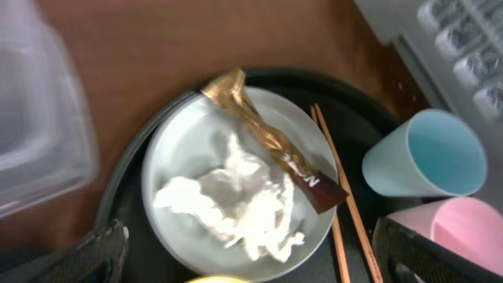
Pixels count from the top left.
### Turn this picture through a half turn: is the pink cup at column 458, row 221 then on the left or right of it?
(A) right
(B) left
(B)

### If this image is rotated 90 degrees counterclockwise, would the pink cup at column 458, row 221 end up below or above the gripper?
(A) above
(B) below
(A)

